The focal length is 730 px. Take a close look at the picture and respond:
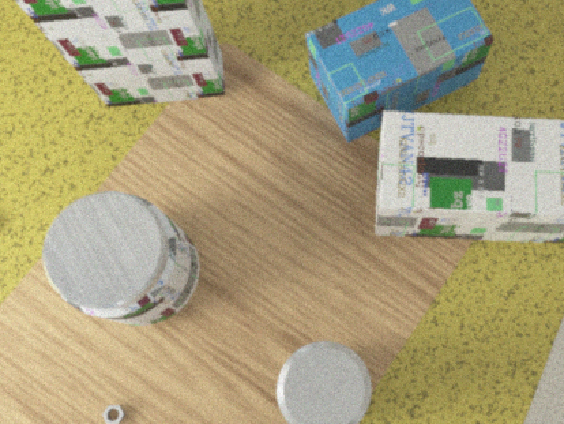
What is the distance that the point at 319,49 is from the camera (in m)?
0.52

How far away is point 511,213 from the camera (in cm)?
46.1

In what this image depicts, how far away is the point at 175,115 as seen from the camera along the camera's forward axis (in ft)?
1.96

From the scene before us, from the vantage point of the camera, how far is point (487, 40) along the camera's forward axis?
50.9 centimetres

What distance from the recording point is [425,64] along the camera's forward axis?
509 millimetres

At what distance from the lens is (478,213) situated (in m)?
0.47

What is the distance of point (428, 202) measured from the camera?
0.47 meters

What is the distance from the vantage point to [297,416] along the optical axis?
408 mm
